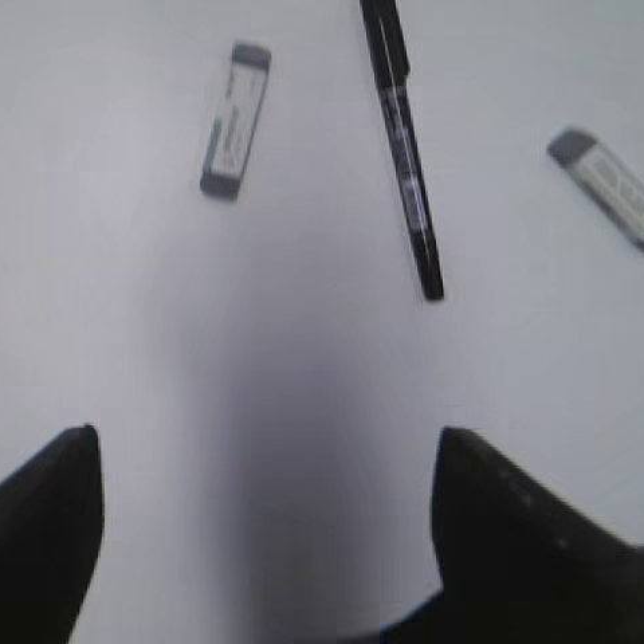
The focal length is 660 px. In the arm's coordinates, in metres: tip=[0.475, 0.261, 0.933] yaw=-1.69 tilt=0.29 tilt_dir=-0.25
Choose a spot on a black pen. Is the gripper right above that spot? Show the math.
Black pen: at (383, 27)
Spot straight below the gripper: (243, 342)
Offset right in the image ≈ 0.054 m
Offset up in the image ≈ 0.127 m
Image right, in the arm's axes = (cos(yaw), sin(yaw)) = (cos(-1.69), sin(-1.69)) = (-0.119, -0.993)
Image up, in the arm's axes = (-sin(yaw), cos(yaw)) = (0.993, -0.119)
Move = offset right * image right + offset up * image up = 0.054 * (-0.119, -0.993) + 0.127 * (0.993, -0.119) = (0.120, -0.069) m
New position = tip + move = (0.475, 0.261) + (0.120, -0.069) = (0.595, 0.192) m
Length of the move = sqrt(0.120^2 + (-0.069)^2) = 0.138 m
Lined up (within 0.02 m)? 0.138 >= 0.02, so no
